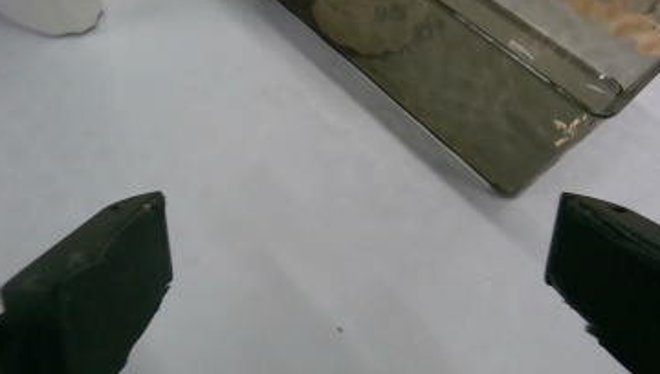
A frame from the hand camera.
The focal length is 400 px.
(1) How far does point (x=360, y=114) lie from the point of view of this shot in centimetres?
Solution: approx. 25.0 cm
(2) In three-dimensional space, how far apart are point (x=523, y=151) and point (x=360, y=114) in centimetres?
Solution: approx. 9.6 cm
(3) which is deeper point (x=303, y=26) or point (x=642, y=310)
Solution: point (x=303, y=26)
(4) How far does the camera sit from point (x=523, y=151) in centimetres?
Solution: approx. 19.9 cm
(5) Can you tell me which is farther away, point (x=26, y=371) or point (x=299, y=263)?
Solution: point (x=299, y=263)
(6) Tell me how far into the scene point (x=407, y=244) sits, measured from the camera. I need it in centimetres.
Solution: approx. 21.0 cm
